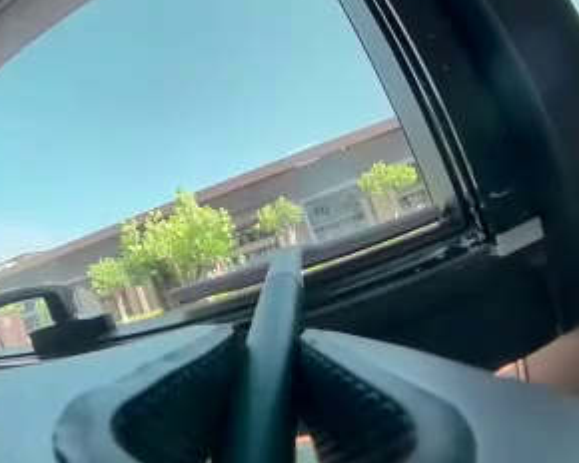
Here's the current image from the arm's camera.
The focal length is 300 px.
Estimate the distance that separates the point at <352, 390> and the dark handle at <254, 450>. (Unit: cm) Number only.

3.6

Work out how far the dark handle at <254, 450> is from the camera's viewpoint. (Unit: cm) Number only.

8.5

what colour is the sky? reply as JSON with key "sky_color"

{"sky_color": "blue"}

Which sits closer to the camera, the point at <140, 352> or the point at <238, 378>, in this frame?

point at <140, 352>

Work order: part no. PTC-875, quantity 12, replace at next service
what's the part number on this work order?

The part number is PTC-875.

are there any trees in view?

Yes, several green ones.

Depth order question: does the point at <548, 174> come after the point at <108, 366> going away from the camera?

yes

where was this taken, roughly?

Inside a vehicle, by a window

